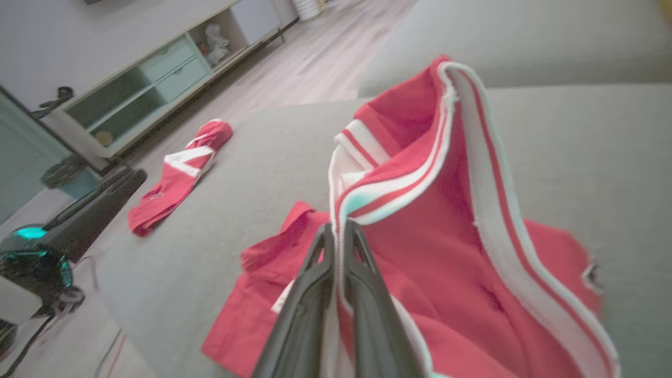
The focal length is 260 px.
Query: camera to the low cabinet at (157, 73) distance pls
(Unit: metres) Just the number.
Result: 1.785
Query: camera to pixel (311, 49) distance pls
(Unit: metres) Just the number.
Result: 2.161
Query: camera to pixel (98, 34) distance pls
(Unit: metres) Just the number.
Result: 1.715
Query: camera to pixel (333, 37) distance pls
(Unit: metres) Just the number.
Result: 2.162
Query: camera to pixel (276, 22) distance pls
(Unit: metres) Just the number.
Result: 2.497
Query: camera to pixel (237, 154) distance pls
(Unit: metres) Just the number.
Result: 0.471
